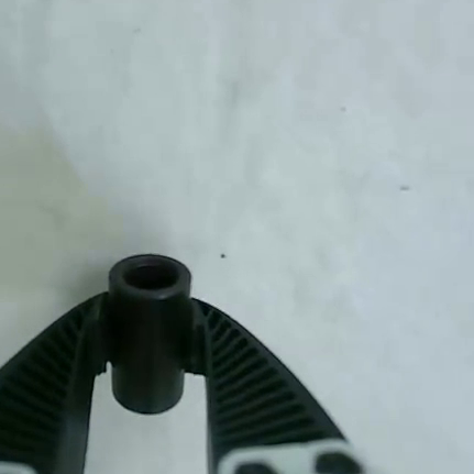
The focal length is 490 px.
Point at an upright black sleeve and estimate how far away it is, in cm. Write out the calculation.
Position in the image: (150, 338)
Endpoints: (151, 254), (151, 414)
Size in the image = 414 - 254 = 160 px
Real size: about 4.2 cm
Distance from the camera = focal length * real size / size in the image = 490 * 4.2 / 160 = 12.9 cm
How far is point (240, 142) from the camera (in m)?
0.13
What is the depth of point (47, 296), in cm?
14.4
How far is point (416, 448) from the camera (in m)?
0.18
